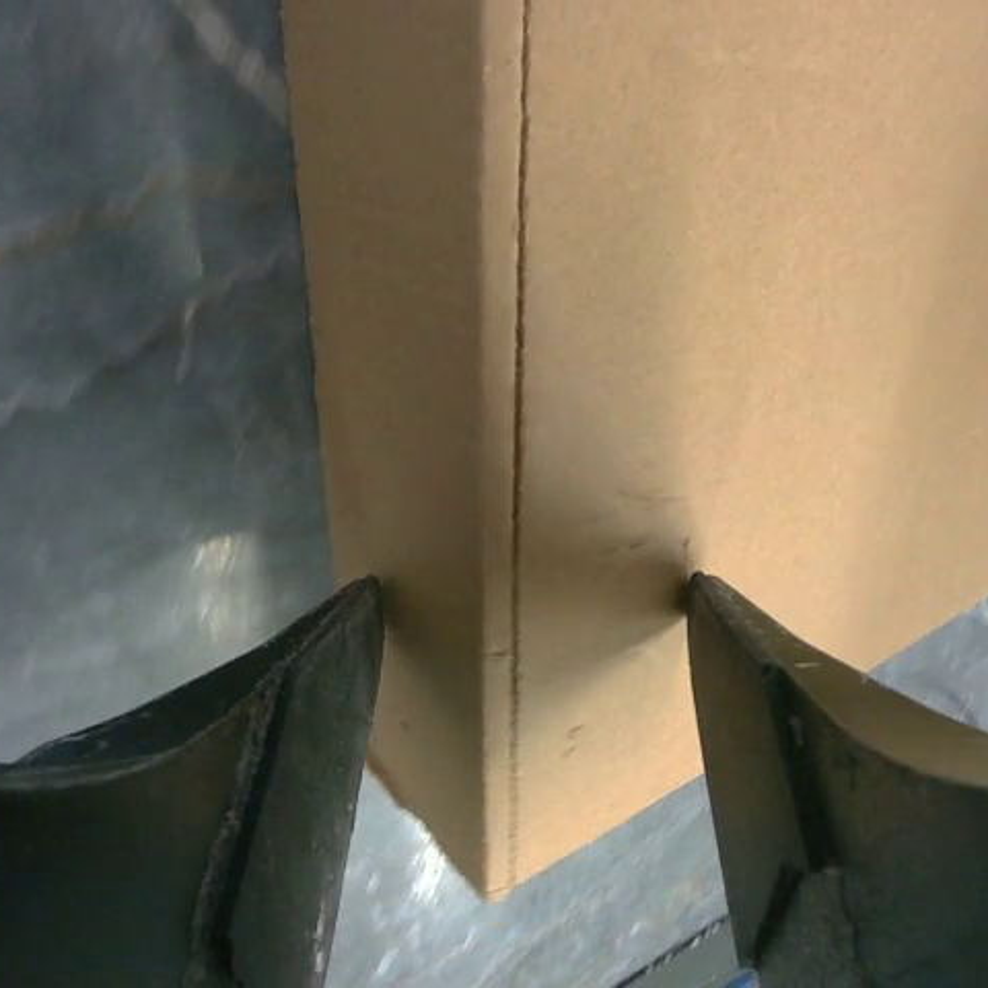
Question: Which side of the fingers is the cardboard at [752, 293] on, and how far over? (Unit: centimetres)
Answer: 3.5 cm to the right

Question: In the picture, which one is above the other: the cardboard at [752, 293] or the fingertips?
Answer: the cardboard at [752, 293]

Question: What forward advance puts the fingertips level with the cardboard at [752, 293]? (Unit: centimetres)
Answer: 2.4 cm

